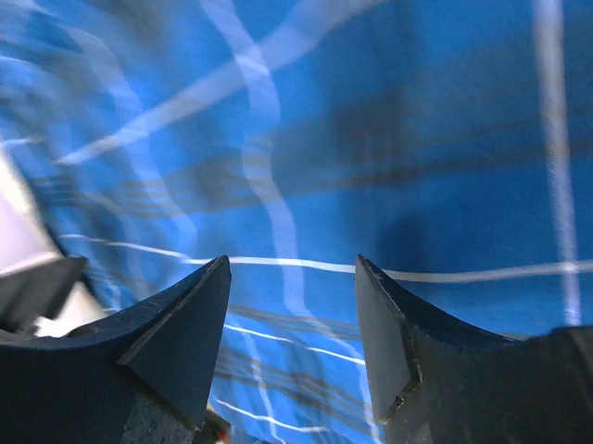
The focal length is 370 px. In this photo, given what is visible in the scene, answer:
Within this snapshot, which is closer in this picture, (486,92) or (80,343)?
(80,343)

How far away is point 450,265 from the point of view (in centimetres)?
15.4

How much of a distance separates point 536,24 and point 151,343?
0.415ft

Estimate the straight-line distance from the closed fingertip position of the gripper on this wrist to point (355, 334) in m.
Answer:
0.091

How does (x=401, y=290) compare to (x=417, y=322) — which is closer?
(x=417, y=322)

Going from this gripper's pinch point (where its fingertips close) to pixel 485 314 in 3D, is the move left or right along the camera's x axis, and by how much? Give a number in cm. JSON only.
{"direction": "right", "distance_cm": 8.4}

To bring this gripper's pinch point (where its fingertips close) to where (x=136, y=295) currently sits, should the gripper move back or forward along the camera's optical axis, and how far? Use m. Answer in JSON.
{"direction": "forward", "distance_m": 0.247}

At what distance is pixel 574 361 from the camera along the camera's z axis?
0.032m

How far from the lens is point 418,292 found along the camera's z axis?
171mm

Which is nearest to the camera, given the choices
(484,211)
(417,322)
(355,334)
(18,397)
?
(18,397)

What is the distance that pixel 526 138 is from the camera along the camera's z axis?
0.114 m

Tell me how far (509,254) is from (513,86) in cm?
6.2

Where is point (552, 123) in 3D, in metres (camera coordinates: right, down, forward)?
(0.075, -0.029, 0.108)

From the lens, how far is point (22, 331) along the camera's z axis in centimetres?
32.5

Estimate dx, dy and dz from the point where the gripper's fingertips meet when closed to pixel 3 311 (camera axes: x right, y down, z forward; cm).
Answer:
(-26.6, 6.4, 17.6)

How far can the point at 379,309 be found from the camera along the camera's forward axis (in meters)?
0.099

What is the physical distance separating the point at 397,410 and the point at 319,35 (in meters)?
0.125

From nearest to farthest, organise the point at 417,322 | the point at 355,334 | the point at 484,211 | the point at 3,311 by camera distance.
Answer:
the point at 417,322, the point at 484,211, the point at 355,334, the point at 3,311

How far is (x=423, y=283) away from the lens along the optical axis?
0.548 feet

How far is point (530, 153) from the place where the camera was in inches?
4.56

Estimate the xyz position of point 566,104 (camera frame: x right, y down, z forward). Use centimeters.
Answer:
(7.6, -3.4, 10.4)

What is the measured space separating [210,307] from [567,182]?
121 mm

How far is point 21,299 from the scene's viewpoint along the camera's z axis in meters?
0.332

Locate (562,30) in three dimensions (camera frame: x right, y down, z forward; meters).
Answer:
(0.069, -0.051, 0.097)

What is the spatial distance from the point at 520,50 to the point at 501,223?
59 mm

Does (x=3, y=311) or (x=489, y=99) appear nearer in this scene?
(x=489, y=99)
